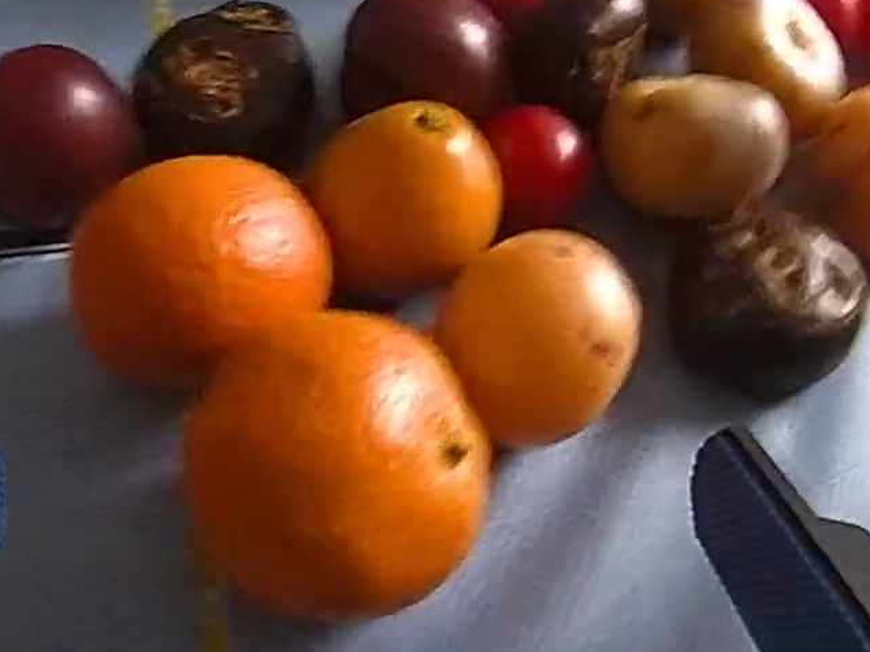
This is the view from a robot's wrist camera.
### Making a collage where they overlap and the real depth order is kept, which of the big orange at [331, 440] or the wrinkled dark fruit at [225, 84] goes behind?
the wrinkled dark fruit

### When rendering a z-buffer whose values increase with distance from the camera, which has the larger value, the big orange at [331, 440] or the wrinkled dark fruit at [225, 84]?
the wrinkled dark fruit

